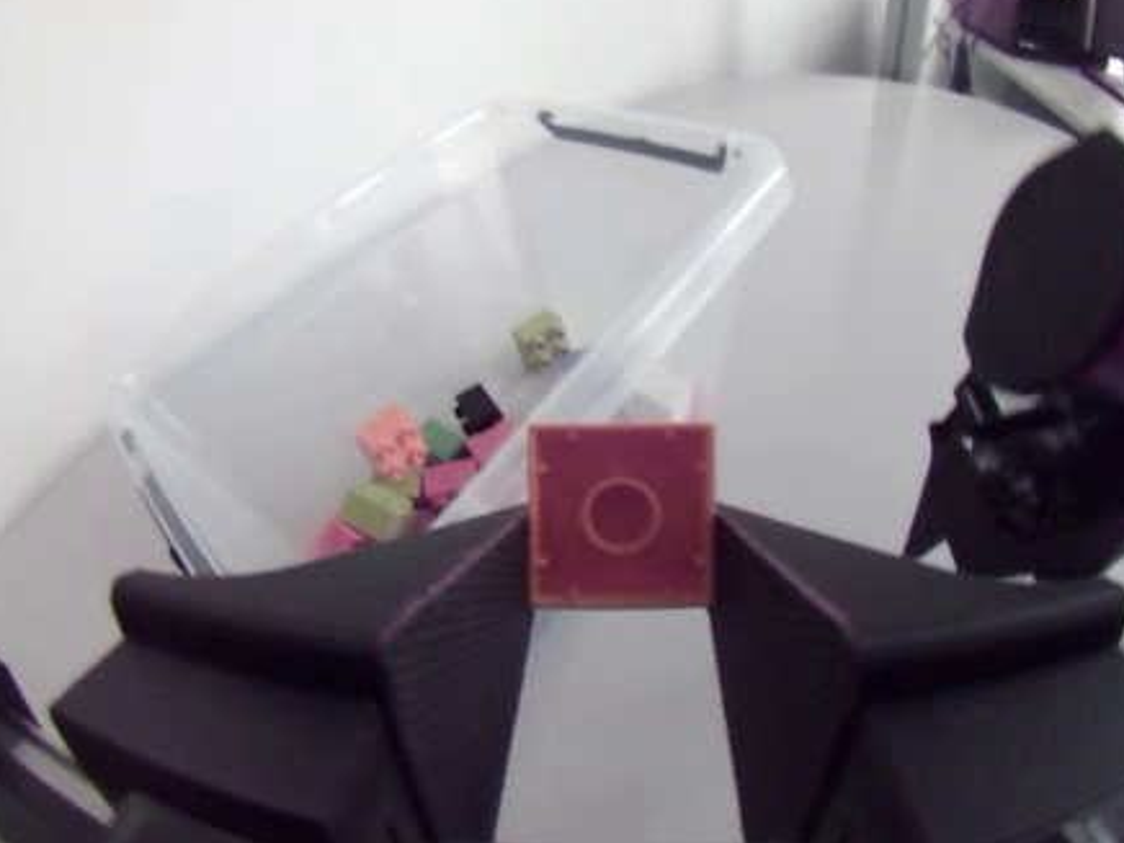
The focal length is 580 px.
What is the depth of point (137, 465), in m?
0.165
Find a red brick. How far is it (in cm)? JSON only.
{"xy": [622, 514], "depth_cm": 9.7}
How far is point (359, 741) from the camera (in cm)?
3.5
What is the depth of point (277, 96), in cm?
41.6
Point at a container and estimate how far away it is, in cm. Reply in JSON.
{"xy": [754, 186], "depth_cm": 22.6}
